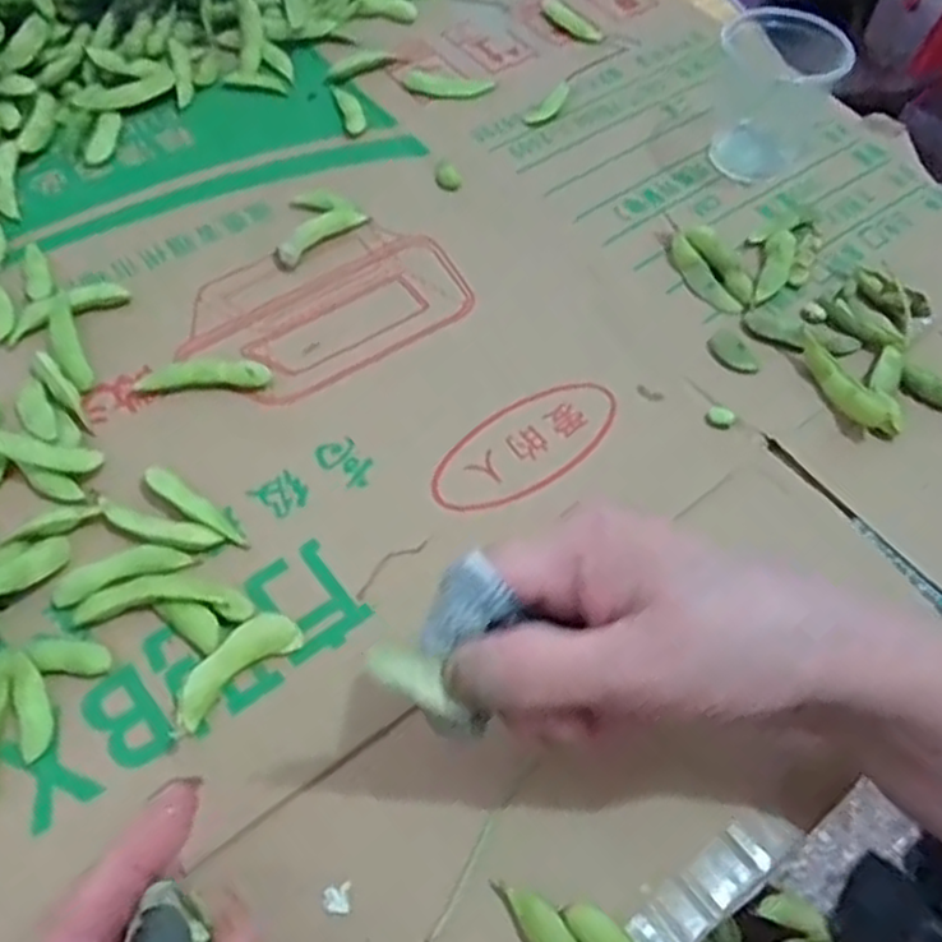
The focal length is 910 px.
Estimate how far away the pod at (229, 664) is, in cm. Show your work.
Endpoints: (175, 722), (297, 624)
Physical size ≈ 5.6 cm
Apparent size = sqrt((297 - 175)^2 + (722 - 624)^2) = 156 px
Depth = focal length * physical size / apparent size = 910 * 5.6 / 156 = 32.7 cm
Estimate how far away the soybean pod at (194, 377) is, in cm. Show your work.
Endpoints: (137, 382), (272, 377)
Physical size ≈ 6.0 cm
Apparent size = sqrt((272 - 137)^2 + (382 - 377)^2) = 135 px
Depth = focal length * physical size / apparent size = 910 * 6.0 / 135 = 40.4 cm
